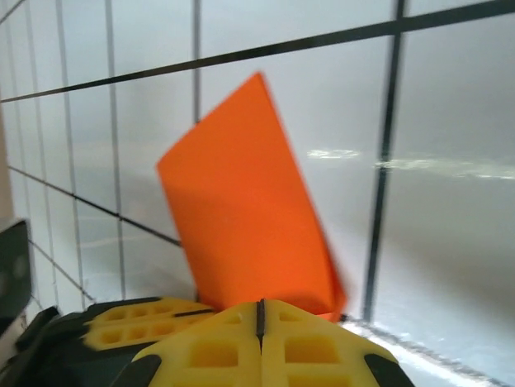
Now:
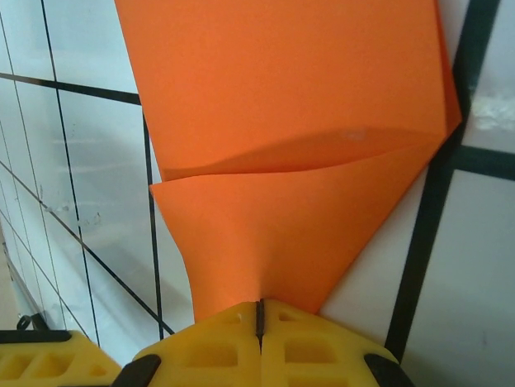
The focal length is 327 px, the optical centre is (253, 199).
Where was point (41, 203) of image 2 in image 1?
[84, 292]
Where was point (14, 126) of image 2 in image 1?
[65, 228]
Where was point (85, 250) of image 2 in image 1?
hidden
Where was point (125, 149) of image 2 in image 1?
[178, 276]
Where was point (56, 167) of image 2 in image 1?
[108, 270]
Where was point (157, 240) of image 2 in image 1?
hidden
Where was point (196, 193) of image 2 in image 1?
hidden
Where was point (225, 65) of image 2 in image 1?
[255, 255]
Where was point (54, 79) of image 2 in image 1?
[117, 212]
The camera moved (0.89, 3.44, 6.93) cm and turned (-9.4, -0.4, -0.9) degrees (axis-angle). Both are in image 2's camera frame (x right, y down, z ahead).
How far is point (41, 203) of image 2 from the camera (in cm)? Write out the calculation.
Match in image 1: (84, 292)
Lens distortion: small
Corrected for the turn = (84, 292) rotated by (9.4, 0.4, 0.9) degrees = (91, 233)
Shift in x = 91 - 41 = 50 px
Pixels from centre = 91 - 253 = -162 px
Depth = (focal length * move right - pixels from centre * move ahead) / shift = (327 * 0.89 - (-162) * 6.93) / 50 = (291.03 - (-1122.66)) / 50 = 1413.69 / 50 = 28.3 cm
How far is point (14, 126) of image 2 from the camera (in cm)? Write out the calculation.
Match in image 1: (65, 228)
Lens distortion: small
Corrected for the turn = (65, 228) rotated by (9.4, 0.4, 0.9) degrees = (68, 171)
Shift in x = 68 - 14 = 54 px
Pixels from centre = 68 - 253 = -185 px
Depth = (focal length * move right - pixels from centre * move ahead) / shift = (327 * 0.89 - (-185) * 6.93) / 54 = (291.03 - (-1282.05)) / 54 = 1573.08 / 54 = 29.1 cm
